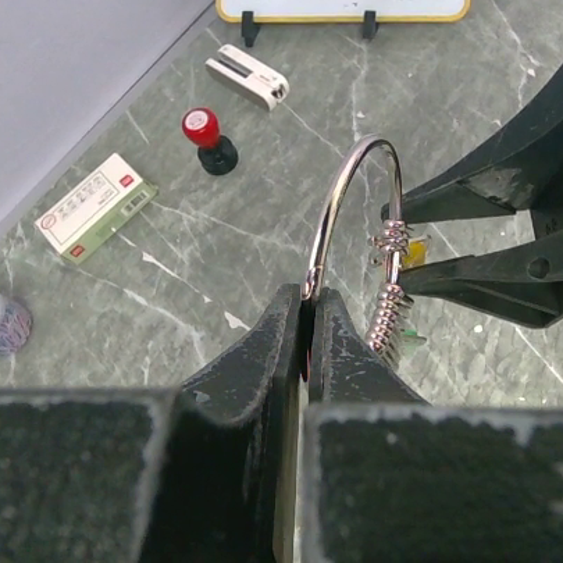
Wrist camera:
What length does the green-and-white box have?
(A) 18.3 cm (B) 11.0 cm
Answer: B
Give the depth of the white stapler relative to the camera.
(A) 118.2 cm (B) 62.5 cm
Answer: B
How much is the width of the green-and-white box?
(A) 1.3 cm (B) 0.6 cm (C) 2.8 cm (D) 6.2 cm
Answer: D
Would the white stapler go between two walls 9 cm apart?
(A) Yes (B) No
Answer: A
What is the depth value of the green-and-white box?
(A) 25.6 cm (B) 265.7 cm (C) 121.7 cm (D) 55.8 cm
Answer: D
